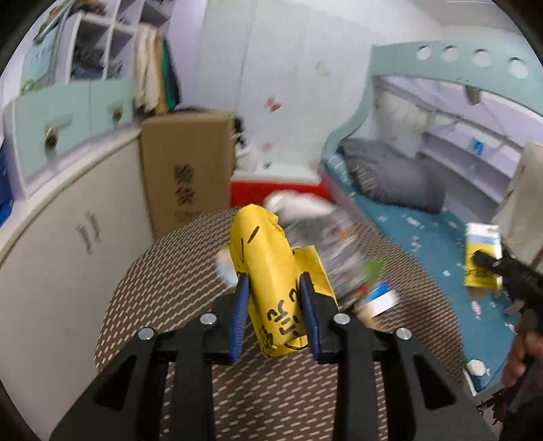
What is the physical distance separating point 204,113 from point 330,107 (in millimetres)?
1055

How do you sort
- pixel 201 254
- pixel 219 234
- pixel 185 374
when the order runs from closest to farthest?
pixel 185 374 < pixel 201 254 < pixel 219 234

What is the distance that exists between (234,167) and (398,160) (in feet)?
4.039

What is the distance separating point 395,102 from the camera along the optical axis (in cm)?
145.3

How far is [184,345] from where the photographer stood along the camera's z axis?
6.1 cm

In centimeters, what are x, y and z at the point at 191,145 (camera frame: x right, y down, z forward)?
(-37.3, -37.1, 84.5)

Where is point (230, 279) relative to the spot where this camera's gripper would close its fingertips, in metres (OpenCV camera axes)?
(-0.059, 0.039, 0.153)

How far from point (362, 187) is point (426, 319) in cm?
113.4

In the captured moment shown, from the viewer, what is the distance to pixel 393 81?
128.9cm

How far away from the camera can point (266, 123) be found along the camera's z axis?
150.1 centimetres

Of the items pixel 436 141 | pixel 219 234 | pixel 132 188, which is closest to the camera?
pixel 219 234

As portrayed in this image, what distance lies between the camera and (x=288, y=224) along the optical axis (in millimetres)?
248

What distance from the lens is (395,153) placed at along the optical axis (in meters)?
1.499

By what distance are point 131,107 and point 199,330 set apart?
3.794ft

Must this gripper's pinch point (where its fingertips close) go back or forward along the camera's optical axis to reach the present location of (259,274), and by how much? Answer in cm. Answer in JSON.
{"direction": "back", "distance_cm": 1.8}

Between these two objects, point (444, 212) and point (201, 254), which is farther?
point (444, 212)

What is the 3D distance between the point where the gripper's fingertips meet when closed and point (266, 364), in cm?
13.4

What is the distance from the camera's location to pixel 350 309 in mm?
240

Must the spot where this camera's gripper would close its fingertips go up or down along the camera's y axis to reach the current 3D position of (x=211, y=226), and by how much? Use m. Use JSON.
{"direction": "up", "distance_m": 0.036}

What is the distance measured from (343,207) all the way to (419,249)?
0.631m

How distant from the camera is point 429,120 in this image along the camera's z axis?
1546 mm

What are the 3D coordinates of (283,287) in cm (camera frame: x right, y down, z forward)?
(0.6, 3.3, 10.8)

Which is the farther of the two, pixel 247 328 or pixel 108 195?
pixel 108 195

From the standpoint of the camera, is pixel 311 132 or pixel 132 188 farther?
pixel 311 132

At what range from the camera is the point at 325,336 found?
0.071 metres

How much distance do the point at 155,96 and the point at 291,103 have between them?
1.015m

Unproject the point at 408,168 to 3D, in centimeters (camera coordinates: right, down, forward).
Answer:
(98.4, -42.2, 124.8)
